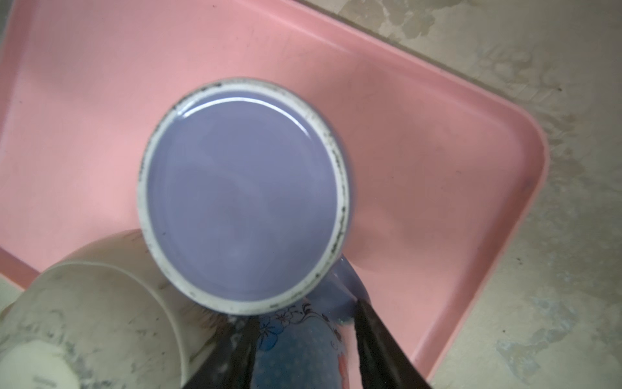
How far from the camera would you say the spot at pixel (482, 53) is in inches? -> 5.5 inches
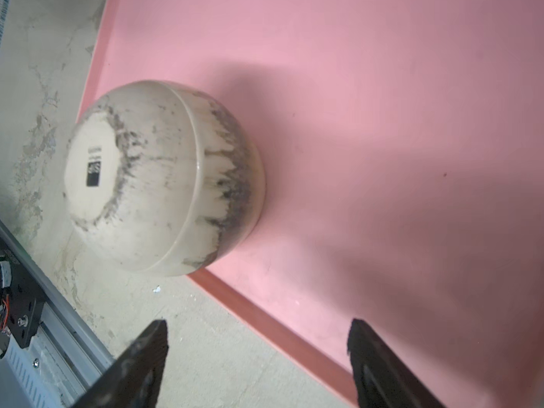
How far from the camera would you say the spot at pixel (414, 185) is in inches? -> 5.3 inches
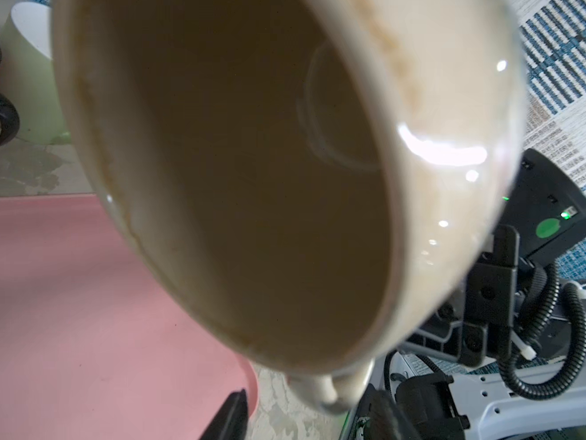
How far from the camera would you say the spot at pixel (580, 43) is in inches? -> 19.0 inches
